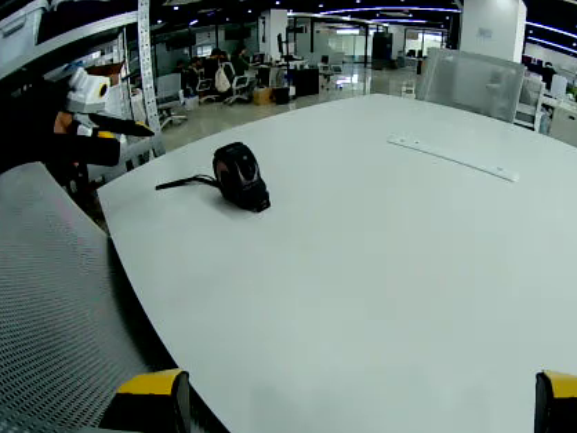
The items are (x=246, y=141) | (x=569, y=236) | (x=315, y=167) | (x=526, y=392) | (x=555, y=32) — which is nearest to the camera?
(x=526, y=392)

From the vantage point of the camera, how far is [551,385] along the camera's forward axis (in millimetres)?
59

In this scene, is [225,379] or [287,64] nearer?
[225,379]

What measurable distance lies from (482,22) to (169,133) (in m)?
5.859

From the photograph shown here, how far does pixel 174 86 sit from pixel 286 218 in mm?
5116

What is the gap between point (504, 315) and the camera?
21.6cm

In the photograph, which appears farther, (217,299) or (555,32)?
(555,32)

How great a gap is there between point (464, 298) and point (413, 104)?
39.72 inches

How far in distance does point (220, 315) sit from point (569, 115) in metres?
3.290

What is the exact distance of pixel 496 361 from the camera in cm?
17.9

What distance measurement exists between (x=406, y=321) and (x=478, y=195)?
0.302 m

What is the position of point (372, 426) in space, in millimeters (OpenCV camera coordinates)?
(52, 149, 163)

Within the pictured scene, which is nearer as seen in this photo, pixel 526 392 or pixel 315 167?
pixel 526 392

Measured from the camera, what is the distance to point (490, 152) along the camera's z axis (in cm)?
57.7

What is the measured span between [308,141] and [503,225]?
1.521ft

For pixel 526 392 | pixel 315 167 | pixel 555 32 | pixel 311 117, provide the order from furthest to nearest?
pixel 555 32 → pixel 311 117 → pixel 315 167 → pixel 526 392

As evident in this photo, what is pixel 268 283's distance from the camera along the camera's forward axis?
0.302m

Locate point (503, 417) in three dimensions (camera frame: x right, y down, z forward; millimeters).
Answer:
(153, 153, 137)

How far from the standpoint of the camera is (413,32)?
5243 mm

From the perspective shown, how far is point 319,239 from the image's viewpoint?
35.6cm

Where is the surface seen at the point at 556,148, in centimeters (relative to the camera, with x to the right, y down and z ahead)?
(84.6, -25.3, 63.5)

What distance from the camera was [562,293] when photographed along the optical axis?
8.47 inches

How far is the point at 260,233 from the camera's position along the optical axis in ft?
1.241
